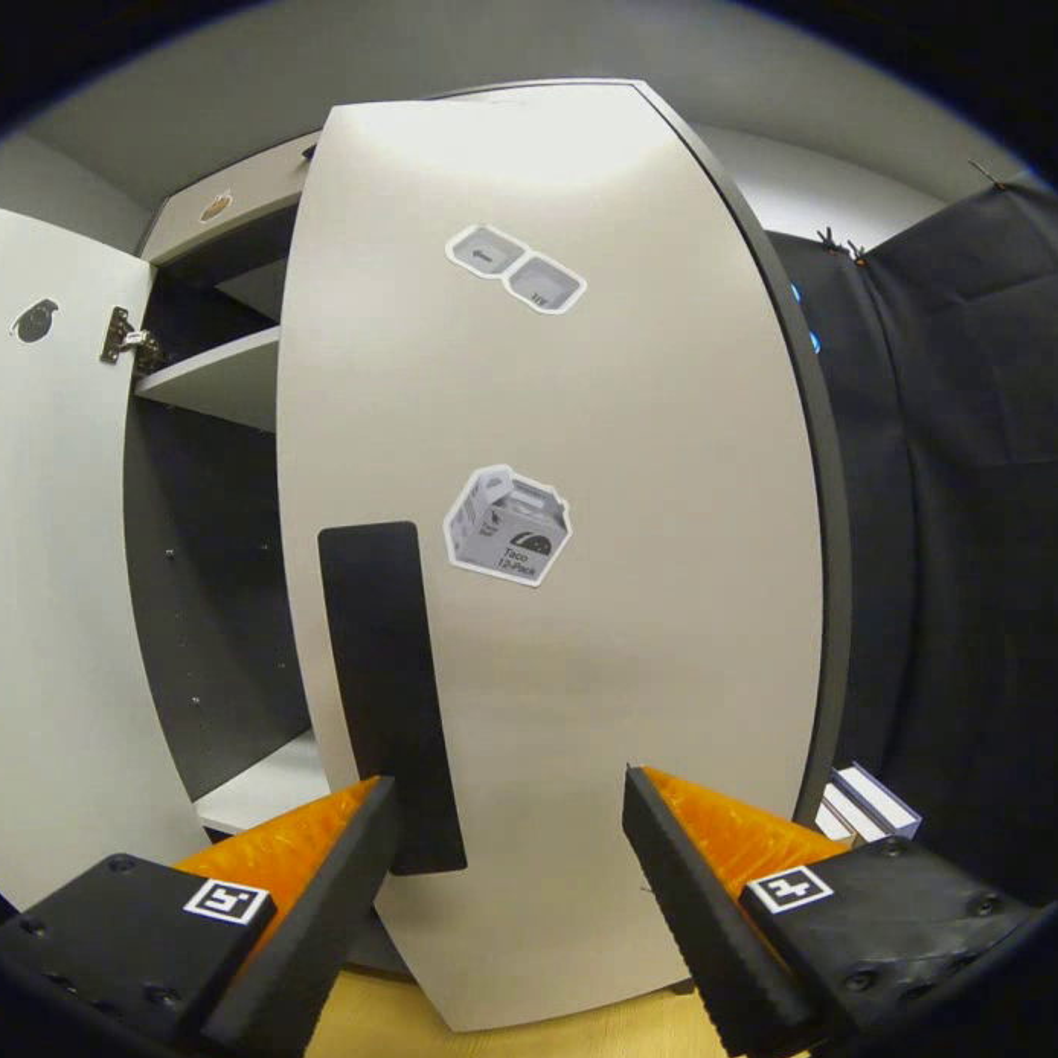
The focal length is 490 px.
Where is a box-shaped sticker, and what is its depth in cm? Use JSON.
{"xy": [509, 526], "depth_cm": 21.0}
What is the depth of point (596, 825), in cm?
22.1
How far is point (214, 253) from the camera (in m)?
0.330
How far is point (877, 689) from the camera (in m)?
0.797
